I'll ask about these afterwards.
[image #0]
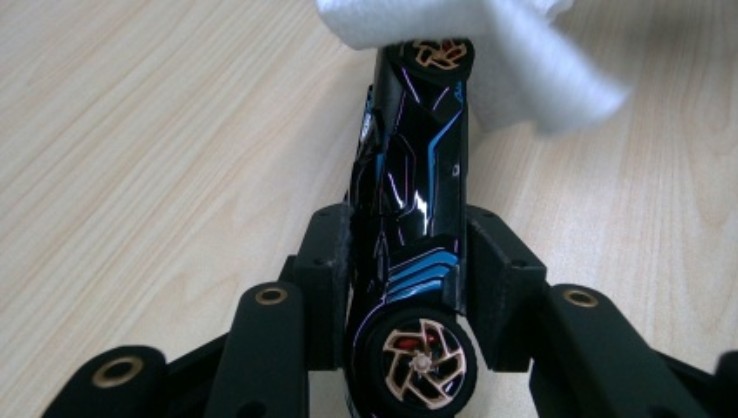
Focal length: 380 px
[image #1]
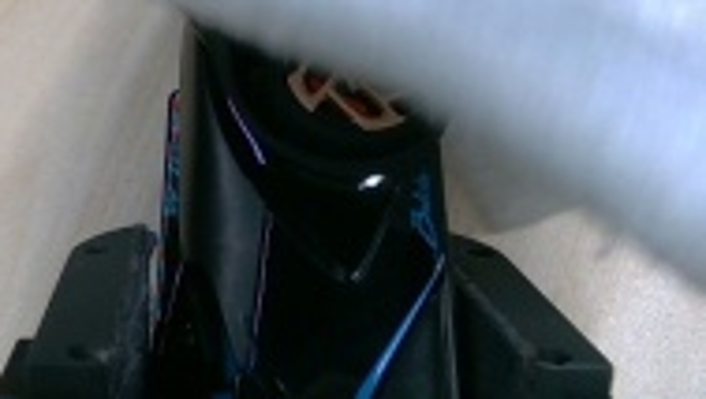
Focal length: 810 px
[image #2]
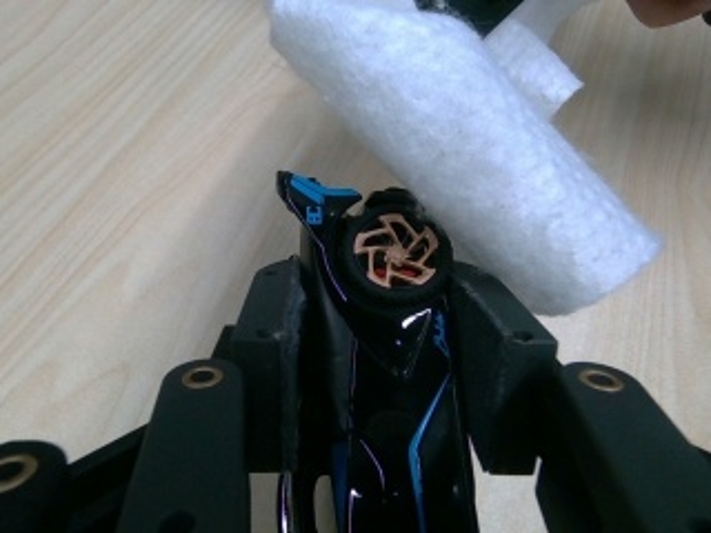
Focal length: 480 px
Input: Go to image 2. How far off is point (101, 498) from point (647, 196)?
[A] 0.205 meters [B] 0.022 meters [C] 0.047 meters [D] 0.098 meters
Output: A
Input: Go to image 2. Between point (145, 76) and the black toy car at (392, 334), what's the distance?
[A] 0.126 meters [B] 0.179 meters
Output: B
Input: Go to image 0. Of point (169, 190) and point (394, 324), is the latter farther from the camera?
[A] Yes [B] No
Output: B
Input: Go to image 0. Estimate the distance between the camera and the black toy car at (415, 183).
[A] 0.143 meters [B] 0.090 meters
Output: B
